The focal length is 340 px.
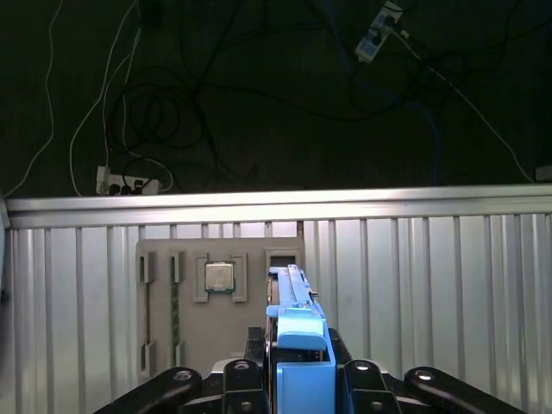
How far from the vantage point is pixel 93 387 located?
42.4 centimetres

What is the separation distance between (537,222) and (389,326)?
235 mm

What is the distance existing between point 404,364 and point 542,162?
4.202 feet

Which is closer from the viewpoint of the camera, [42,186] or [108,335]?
[108,335]

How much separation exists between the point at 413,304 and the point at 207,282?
260mm

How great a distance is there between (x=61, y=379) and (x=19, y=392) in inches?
2.11

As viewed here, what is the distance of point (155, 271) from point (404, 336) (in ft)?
1.058

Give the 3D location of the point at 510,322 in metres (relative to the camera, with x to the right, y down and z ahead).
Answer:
(0.301, 0.142, 0.433)

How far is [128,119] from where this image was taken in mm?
1284

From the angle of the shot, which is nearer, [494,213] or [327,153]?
[494,213]

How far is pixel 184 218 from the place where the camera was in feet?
1.408

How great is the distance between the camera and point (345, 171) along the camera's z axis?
1.287 metres

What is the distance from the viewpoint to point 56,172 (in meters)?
1.281

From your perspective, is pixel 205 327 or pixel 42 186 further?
pixel 42 186

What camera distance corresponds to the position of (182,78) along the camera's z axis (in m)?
1.284

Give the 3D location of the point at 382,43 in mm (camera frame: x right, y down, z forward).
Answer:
(406, -640, 1288)

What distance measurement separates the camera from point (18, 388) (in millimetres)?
422

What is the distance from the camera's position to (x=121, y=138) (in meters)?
1.283

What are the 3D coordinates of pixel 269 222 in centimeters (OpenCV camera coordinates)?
(-0.8, 1.3, 43.2)

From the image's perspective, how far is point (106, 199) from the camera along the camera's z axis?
42.9cm

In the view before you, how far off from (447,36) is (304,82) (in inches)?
22.63
